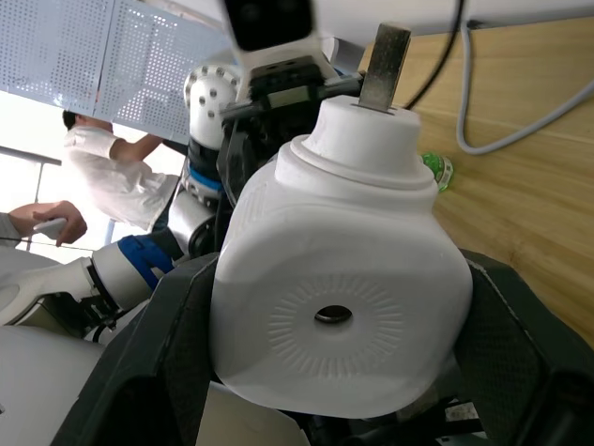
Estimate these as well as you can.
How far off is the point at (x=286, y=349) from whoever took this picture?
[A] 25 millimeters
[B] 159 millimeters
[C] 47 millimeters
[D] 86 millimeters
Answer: D
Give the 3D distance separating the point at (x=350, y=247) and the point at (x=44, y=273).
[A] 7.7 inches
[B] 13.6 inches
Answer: B
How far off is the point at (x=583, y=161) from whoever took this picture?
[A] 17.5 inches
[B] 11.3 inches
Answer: B
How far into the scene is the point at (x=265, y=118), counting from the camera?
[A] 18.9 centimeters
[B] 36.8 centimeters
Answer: A
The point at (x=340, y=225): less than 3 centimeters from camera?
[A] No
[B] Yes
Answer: A
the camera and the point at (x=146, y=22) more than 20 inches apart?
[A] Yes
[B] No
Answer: A
